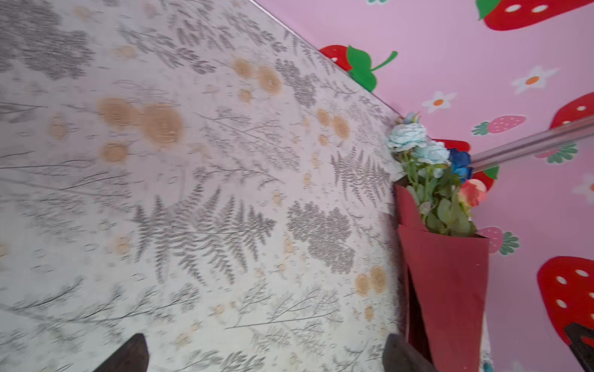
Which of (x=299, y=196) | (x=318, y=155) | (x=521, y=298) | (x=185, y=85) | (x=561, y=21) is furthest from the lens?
(x=521, y=298)

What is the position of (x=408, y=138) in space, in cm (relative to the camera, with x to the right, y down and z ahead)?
(20.2, -7.9, 50.0)

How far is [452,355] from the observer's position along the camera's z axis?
0.415m

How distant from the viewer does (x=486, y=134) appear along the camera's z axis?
689 mm

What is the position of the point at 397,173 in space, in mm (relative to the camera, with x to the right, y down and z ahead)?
(191, -20, 522)

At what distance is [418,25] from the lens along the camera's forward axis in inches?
18.04

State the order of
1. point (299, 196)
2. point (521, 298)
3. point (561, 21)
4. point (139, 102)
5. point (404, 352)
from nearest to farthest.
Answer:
point (404, 352) → point (139, 102) → point (299, 196) → point (561, 21) → point (521, 298)

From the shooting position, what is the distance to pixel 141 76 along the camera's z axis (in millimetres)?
254

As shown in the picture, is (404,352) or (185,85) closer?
(404,352)

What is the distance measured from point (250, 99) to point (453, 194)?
44.3cm

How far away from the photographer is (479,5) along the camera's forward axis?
433mm

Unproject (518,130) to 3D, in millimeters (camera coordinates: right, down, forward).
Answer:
(516, -119, 673)

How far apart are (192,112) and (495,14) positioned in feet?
1.573

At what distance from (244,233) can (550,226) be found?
0.709 m

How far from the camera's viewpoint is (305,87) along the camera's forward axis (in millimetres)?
416

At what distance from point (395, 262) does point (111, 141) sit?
0.438 m

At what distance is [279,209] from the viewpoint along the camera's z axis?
1.056 ft

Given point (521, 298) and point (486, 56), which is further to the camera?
point (521, 298)

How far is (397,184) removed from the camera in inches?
20.18

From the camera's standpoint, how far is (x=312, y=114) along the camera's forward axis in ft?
1.347

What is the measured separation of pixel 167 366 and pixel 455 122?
721mm

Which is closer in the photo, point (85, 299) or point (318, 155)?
point (85, 299)

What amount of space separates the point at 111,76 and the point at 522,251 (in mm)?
852
